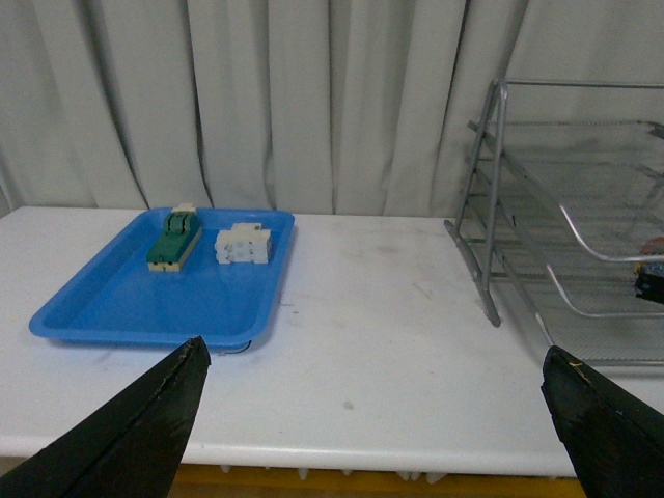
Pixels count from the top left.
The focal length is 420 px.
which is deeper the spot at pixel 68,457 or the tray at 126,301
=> the tray at 126,301
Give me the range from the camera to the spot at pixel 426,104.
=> 0.627 metres
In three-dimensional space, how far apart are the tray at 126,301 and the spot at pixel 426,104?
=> 0.512 metres
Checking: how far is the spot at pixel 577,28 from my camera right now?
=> 0.564 metres
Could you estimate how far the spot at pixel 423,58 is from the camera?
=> 0.588 metres
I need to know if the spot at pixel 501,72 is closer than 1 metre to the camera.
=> yes
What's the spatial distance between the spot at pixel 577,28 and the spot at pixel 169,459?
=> 0.703 metres
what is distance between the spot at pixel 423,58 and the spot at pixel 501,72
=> 0.122 metres
